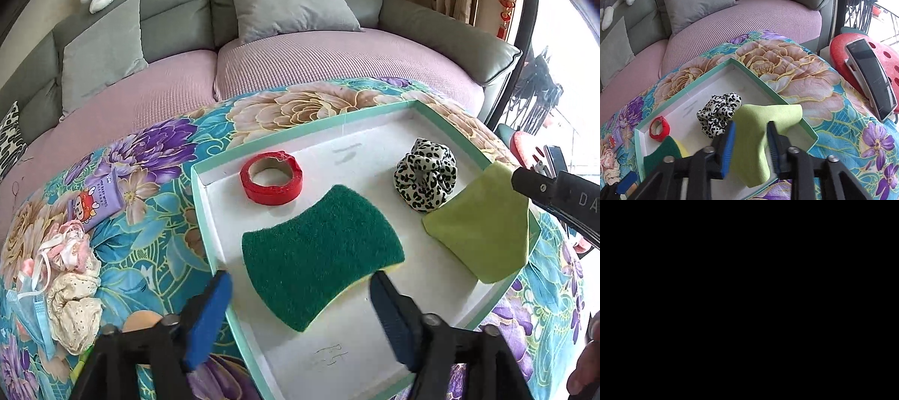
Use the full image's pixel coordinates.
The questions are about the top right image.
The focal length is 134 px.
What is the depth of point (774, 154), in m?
0.082
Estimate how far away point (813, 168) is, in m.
0.064
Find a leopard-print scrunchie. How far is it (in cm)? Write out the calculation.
Location: (719, 109)
Edges: (702, 132), (735, 92)
Apparent span = √((735 − 702)² + (132 − 92)²) = 52 px
Physical span ≈ 8.4 cm
Distance = focal length × physical span ÷ apparent span = 134 × 8.4 ÷ 52 = 21.6 cm
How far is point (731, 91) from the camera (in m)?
0.261
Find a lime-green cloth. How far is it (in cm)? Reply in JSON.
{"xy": [758, 131], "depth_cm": 12.3}
